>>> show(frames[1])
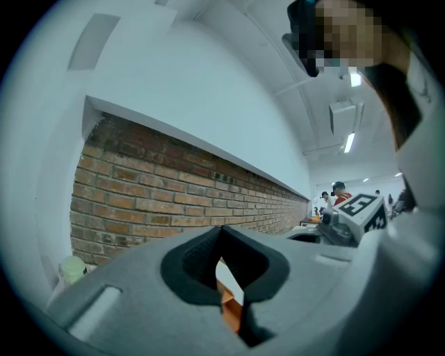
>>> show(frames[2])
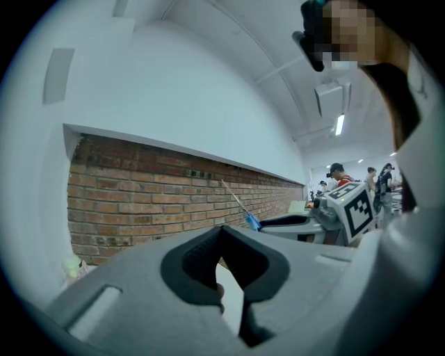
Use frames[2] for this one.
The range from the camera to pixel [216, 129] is 0.71 m.
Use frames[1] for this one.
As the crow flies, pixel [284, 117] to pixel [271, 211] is 1.87 m.
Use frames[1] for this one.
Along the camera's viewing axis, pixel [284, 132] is 1.54 m out.
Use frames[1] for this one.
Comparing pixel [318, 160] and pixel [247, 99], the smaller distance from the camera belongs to pixel [247, 99].
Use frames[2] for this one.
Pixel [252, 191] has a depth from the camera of 1.16 m.
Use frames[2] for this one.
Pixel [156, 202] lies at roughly 0.53 m from the camera.
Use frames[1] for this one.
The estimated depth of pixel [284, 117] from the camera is 1.81 m.
